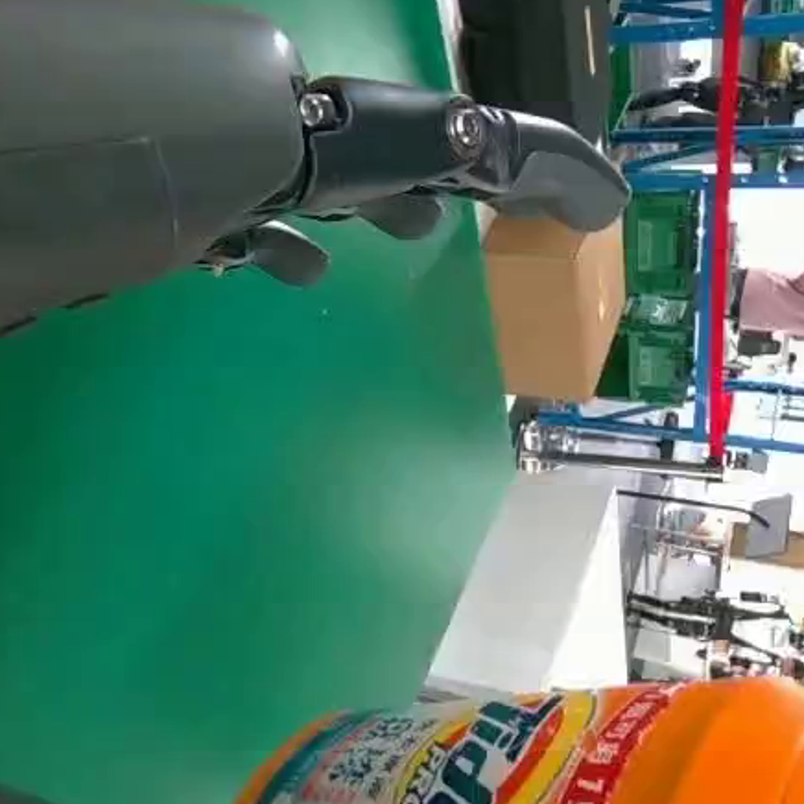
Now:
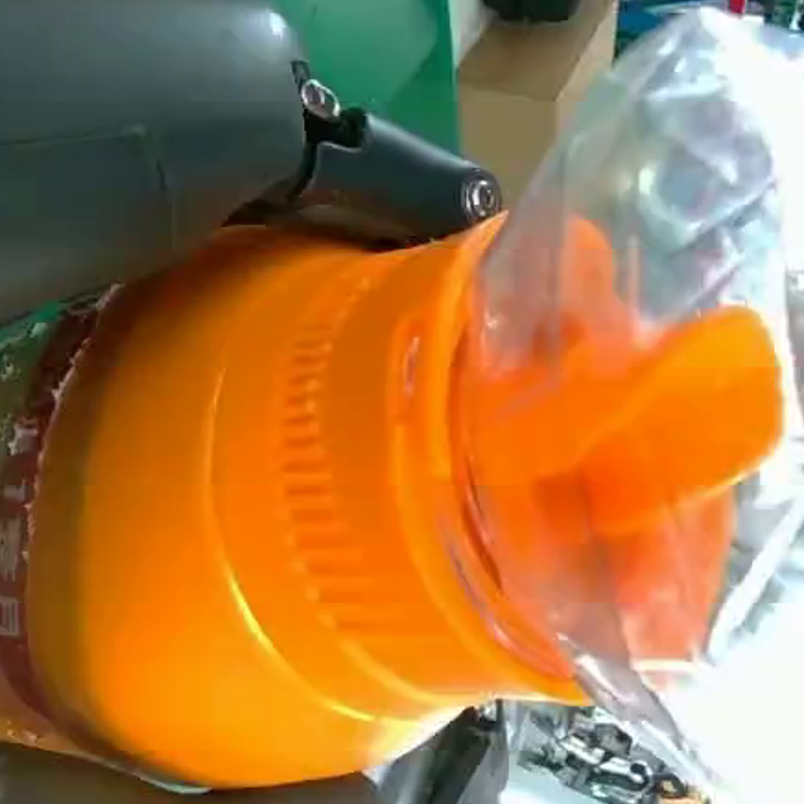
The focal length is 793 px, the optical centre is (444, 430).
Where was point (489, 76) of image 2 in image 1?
[510, 244]
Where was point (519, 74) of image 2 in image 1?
[537, 240]
